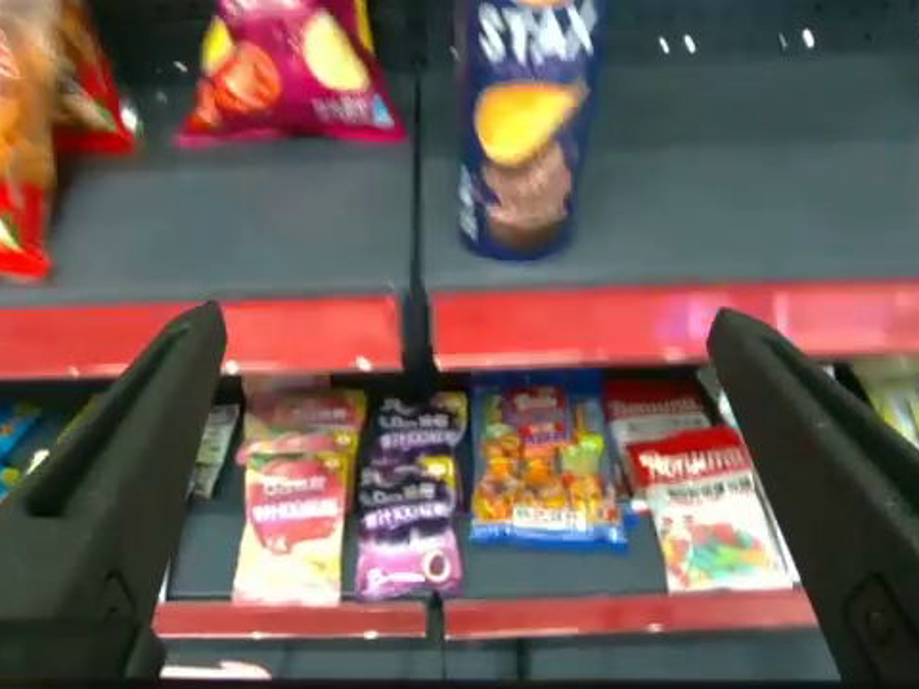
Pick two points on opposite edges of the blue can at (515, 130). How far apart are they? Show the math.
True size ~ 5.9 cm
Edge pixels: (462, 130), (588, 130)
Size in pixels = 588 - 462 = 126 px
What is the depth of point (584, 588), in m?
0.628
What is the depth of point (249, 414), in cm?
77.6
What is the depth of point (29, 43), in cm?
38.9
